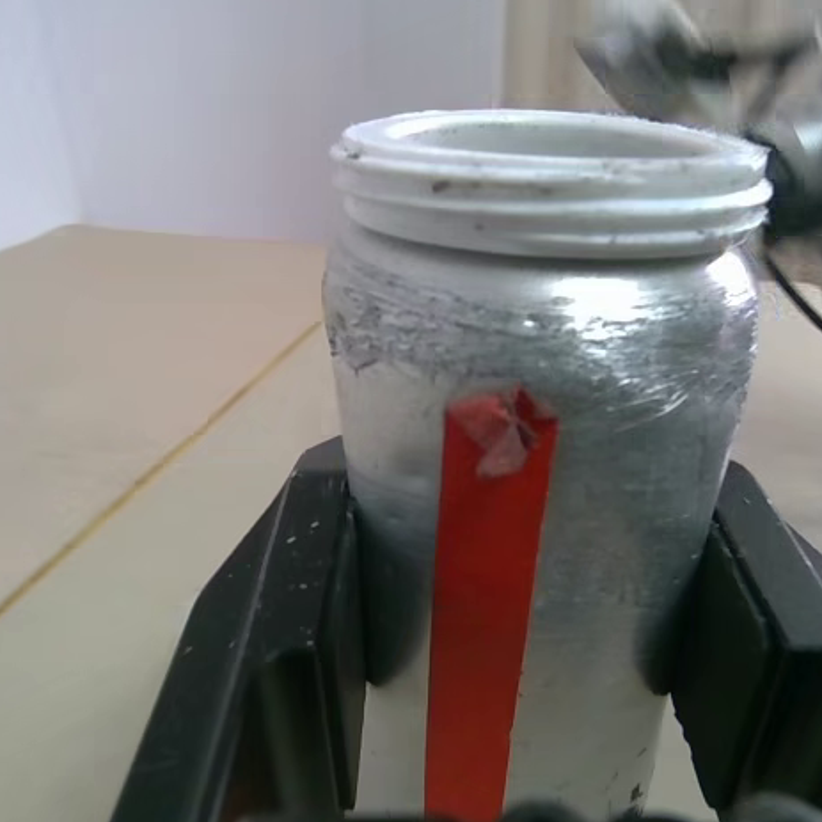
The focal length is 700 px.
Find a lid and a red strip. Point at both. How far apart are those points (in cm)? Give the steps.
Lid: pixel (524, 183), depth: about 5.5 cm
Red strip: pixel (499, 441), depth: about 5.9 cm
Difference across the image: about 2.1 cm
Depth difference = 5.9 - 5.5 = 0.4 cm
Distance = sqrt(difference across the image^2 + depth difference^2) = sqrt(2.1^2 + 0.4^2) = 2.1 cm
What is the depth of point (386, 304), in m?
0.062
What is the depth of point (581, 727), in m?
0.074
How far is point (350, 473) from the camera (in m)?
0.073
